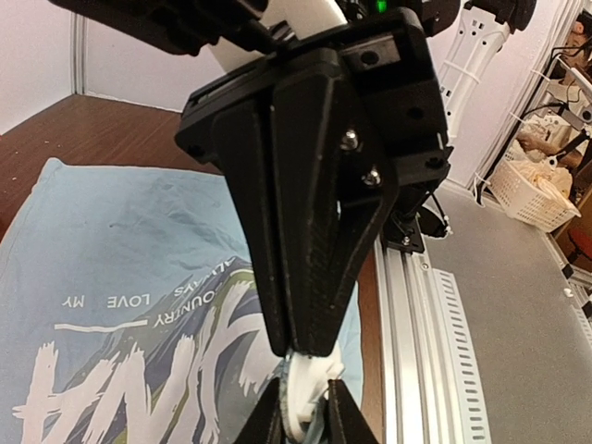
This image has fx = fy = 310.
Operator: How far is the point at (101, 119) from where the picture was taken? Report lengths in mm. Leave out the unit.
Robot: 490
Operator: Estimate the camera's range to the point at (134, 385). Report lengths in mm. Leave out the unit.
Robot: 205
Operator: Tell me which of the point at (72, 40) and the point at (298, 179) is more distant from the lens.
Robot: point at (72, 40)
